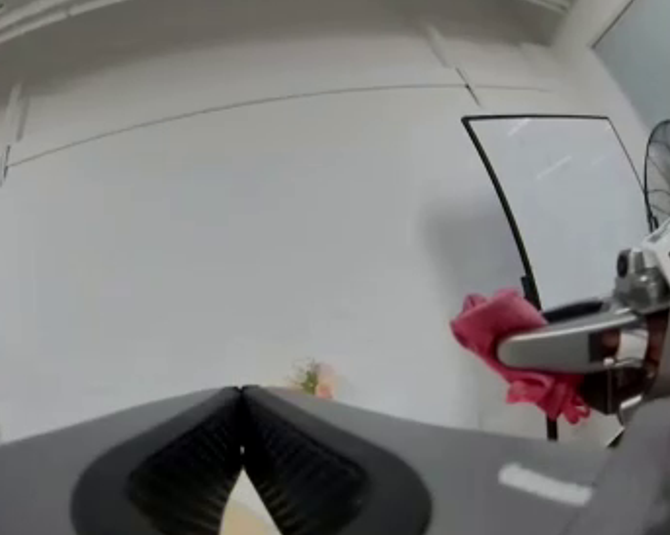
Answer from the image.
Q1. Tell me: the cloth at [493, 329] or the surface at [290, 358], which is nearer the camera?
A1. cloth at [493, 329]

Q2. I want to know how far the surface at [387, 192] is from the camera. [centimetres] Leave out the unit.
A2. 120

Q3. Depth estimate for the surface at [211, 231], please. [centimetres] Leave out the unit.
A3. 98

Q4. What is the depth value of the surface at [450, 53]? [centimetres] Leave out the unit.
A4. 157

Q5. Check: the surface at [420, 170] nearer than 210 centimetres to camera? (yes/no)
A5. yes

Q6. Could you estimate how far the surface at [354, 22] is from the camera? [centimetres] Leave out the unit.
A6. 147

